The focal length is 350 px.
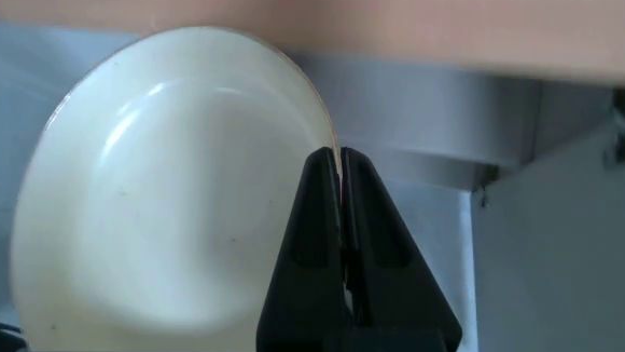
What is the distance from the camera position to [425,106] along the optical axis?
0.558 metres

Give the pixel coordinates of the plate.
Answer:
(172,191)

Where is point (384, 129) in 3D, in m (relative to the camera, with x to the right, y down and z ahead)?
(0.114, -0.075, 0.566)

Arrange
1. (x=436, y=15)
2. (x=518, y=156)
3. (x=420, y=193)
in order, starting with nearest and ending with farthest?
(x=436, y=15) → (x=518, y=156) → (x=420, y=193)

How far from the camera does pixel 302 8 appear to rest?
21.9cm

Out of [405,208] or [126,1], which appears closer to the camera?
[126,1]

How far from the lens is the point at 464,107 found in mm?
546

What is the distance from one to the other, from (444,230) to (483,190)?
21.3cm

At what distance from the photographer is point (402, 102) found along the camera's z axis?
0.566m

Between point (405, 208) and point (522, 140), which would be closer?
point (522, 140)

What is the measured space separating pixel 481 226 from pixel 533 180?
251 millimetres

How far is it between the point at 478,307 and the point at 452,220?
9.39 inches

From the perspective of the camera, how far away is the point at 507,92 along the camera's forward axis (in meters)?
0.536

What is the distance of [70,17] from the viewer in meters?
0.261

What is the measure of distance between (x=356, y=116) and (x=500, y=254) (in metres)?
0.326

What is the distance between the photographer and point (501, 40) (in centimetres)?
19.2

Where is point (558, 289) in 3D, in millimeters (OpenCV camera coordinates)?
(272, 126, 394)

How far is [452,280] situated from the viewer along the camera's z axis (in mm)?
853
